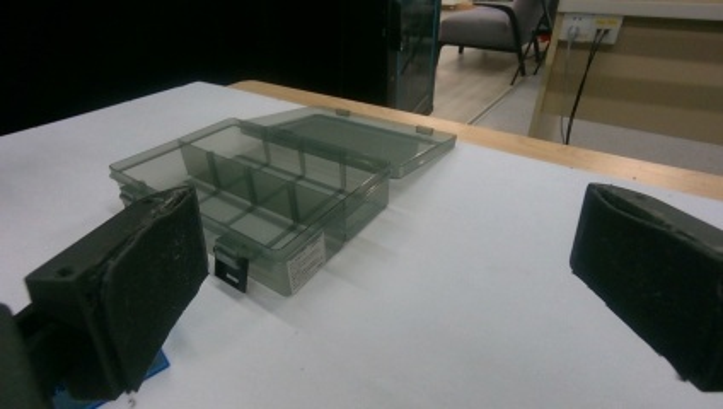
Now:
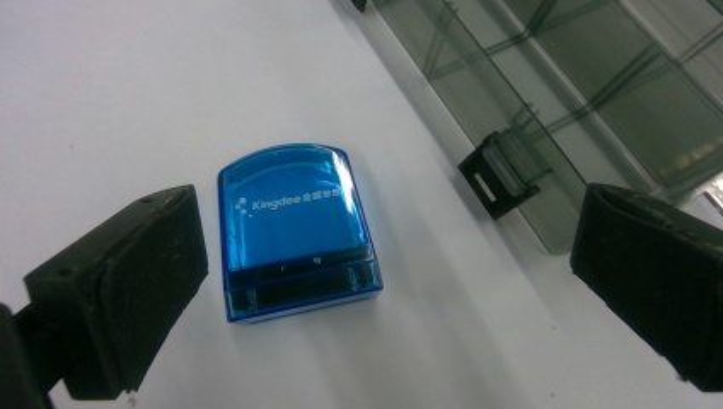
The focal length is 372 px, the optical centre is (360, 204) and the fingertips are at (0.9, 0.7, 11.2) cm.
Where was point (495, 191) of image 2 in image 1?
[236, 275]
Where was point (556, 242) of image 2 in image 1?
[287, 288]
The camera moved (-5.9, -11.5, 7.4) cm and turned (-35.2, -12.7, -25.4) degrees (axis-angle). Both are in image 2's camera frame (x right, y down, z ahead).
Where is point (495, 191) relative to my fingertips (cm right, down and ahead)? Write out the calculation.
Same point in image 1: (236, 275)
Lens distortion: small
With the camera's turn undone = (236, 275) rotated by (35.2, 12.7, 25.4) degrees = (348, -3)
Disparity in y = -3 - 191 = -194 px
Pixels from centre = -3 - 204 = -207 px
Depth = (focal length * move down - pixels from centre * move ahead) / disparity = (372 * (-11.5) - (-207) * 7.4) / (-194) = (-4278 - (-1531.8)) / (-194) = -2746.2 / (-194) = 14.2 cm
Right of the camera = (x - centre x) * depth / focal length = (495 - 360) * 14.2 / 372 = 5.2 cm
Down from the camera = (y - centre y) * depth / focal length = (191 - 204) * 14.2 / 372 = -0.5 cm
Offset = (right, down, depth) - fingertips = (5.2, -0.5, 14.2) - (0.9, 0.7, 11.2) = (4.3, -1.2, 3.0) cm
Is that point where the fingertips would close? no
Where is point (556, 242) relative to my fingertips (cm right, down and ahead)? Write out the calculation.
Same point in image 1: (287, 288)
Lens distortion: small
With the camera's turn undone = (287, 288) rotated by (35.2, 12.7, 25.4) degrees = (391, 34)
Disparity in y = 34 - 242 = -208 px
Pixels from centre = 34 - 204 = -170 px
Depth = (focal length * move down - pixels from centre * move ahead) / disparity = (372 * (-11.5) - (-170) * 7.4) / (-208) = (-4278 - (-1258)) / (-208) = -3020 / (-208) = 14.5 cm
Right of the camera = (x - centre x) * depth / focal length = (556 - 360) * 14.5 / 372 = 7.6 cm
Down from the camera = (y - centre y) * depth / focal length = (242 - 204) * 14.5 / 372 = 1.5 cm
Offset = (right, down, depth) - fingertips = (7.6, 1.5, 14.5) - (0.9, 0.7, 11.2) = (6.7, 0.8, 3.3) cm
Is that point where the fingertips would close? no
